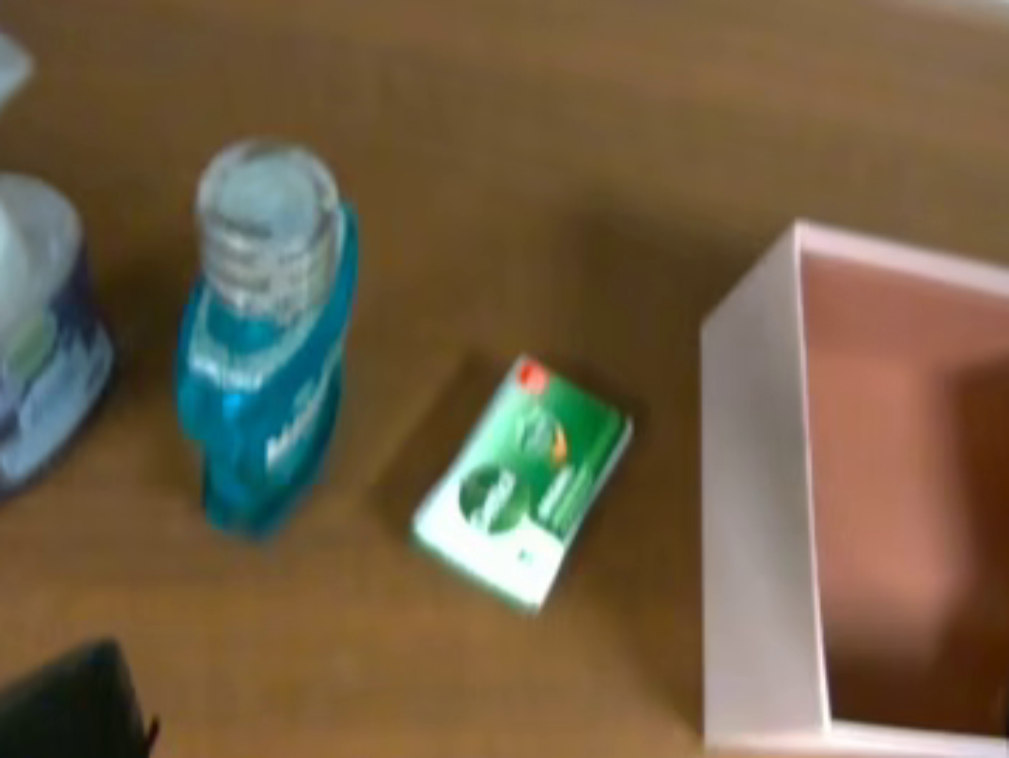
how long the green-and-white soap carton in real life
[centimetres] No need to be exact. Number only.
9
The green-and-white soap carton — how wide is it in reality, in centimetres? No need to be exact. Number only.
5
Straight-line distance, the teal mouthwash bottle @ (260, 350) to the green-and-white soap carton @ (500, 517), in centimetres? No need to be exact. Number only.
14
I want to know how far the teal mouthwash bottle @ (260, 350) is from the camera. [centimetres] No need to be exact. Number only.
23
